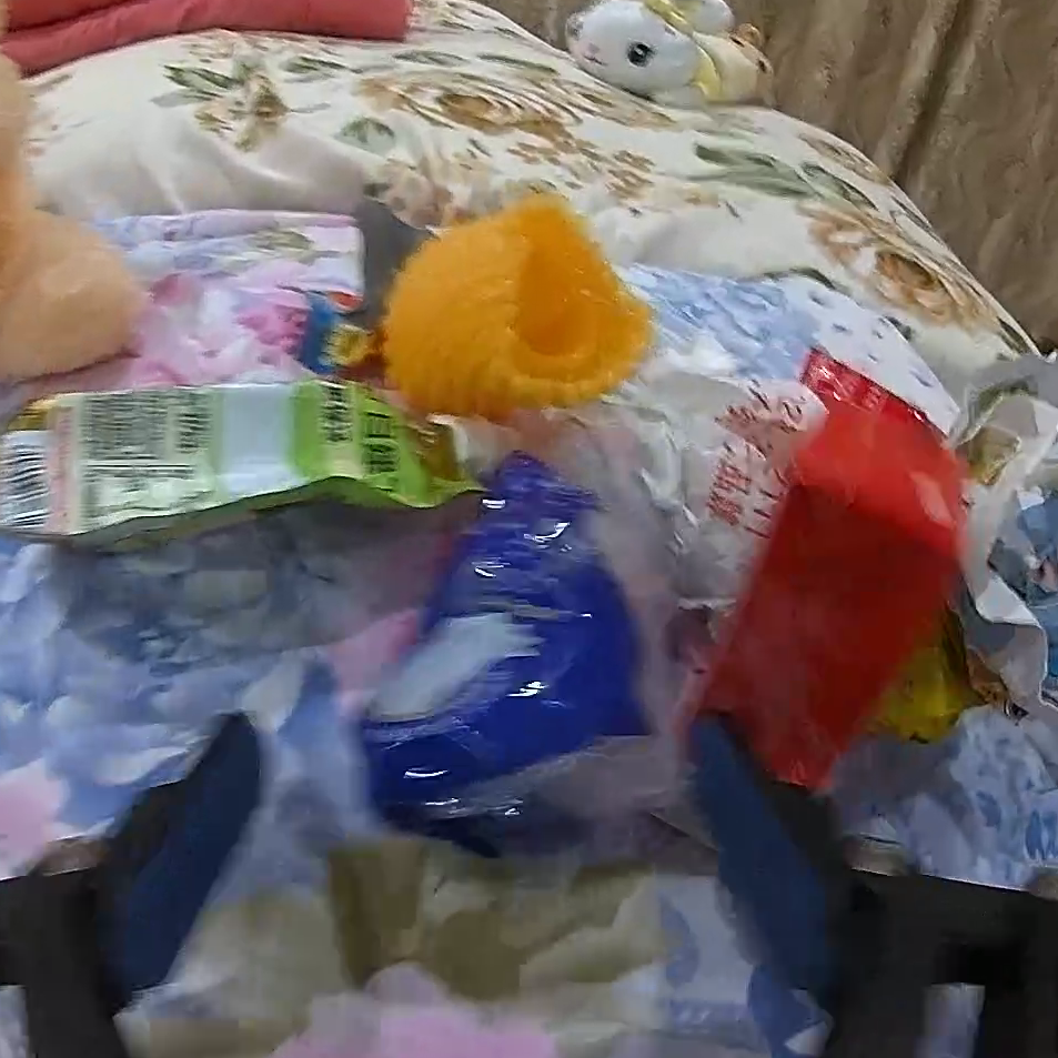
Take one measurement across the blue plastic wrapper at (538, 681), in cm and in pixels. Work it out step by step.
Physical size ~ 4.2 cm
Opposite edges: (424, 619), (640, 736)
Size in the image = sqrt((640 - 424)**2 + (736 - 619)**2) = 246 px
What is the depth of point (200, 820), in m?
0.081
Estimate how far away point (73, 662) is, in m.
0.142
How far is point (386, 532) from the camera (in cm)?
18.5
